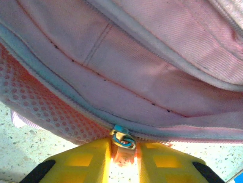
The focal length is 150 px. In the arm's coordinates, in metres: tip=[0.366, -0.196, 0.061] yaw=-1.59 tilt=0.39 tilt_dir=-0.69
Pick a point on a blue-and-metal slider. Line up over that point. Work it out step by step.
Blue-and-metal slider: at (122, 138)
Going straight down, the gripper lands at: (123, 145)
Error right in the image ≈ -0.002 m
Error up in the image ≈ 0.010 m
Image right, in the arm's axes = (cos(yaw), sin(yaw)) = (cos(-1.59), sin(-1.59)) = (-0.019, -1.000)
Image up, in the arm's axes = (-sin(yaw), cos(yaw)) = (1.000, -0.019)
Move = error right × image right + error up × image up = -0.002 × (-0.019, -1.000) + 0.010 × (1.000, -0.019) = (0.010, 0.002) m
Target = tip + move = (0.366, -0.196) + (0.010, 0.002) = (0.376, -0.194) m
Distance to move = √(0.010² + 0.002²) = 0.010 m
Lined up before the move (within 0.02 m)? 0.010 < 0.02, so yes
